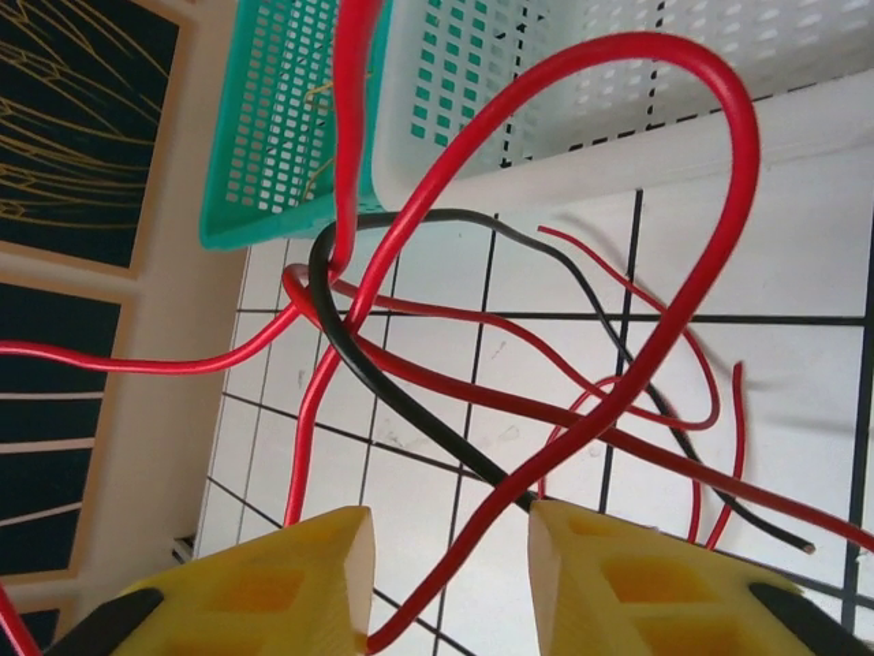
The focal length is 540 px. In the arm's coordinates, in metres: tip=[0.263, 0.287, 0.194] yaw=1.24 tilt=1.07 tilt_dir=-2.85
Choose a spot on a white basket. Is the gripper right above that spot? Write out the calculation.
White basket: pixel (456, 51)
Going straight down, the gripper lands at: (786, 517)
Gap right in the image ≈ -0.089 m
Gap up in the image ≈ 0.246 m
Image right, in the arm's axes = (cos(yaw), sin(yaw)) = (cos(1.24), sin(1.24)) = (0.325, 0.946)
Image up, in the arm's axes = (-sin(yaw), cos(yaw)) = (-0.946, 0.325)
Move = gap right × image right + gap up × image up = -0.089 × (0.325, 0.946) + 0.246 × (-0.946, 0.325) = (-0.262, -0.004) m
New position = tip + move = (0.263, 0.287) + (-0.262, -0.004) = (0.001, 0.283) m
Distance to move = √((-0.262)² + (-0.004)²) = 0.262 m
Lined up (within 0.02 m)? 0.262 ≥ 0.02, so no
